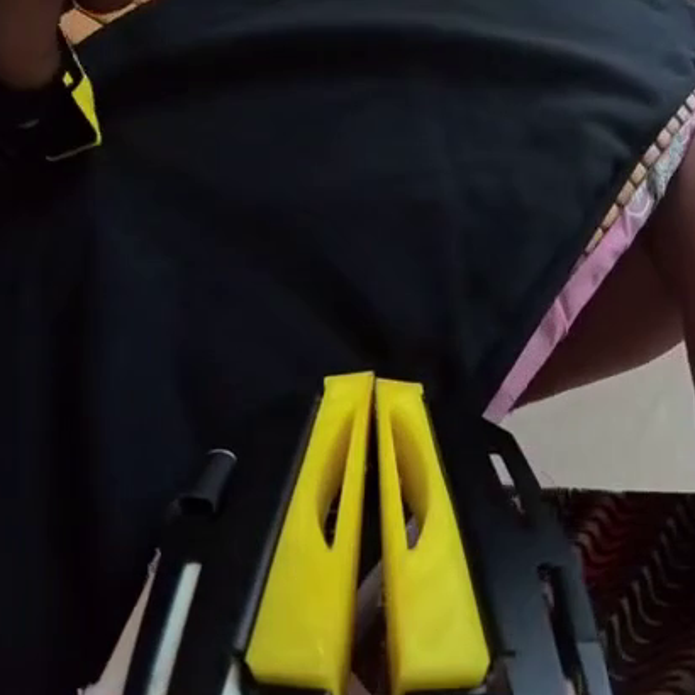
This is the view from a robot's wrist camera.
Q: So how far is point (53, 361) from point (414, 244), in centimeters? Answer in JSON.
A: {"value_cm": 13.8}
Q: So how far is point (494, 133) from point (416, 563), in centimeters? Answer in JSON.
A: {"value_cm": 18.7}
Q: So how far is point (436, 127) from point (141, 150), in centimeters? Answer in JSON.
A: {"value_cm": 12.5}
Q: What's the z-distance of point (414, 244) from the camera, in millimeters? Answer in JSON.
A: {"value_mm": 176}
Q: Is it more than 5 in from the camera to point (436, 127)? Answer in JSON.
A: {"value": true}
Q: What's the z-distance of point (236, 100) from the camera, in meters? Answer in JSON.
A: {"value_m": 0.193}
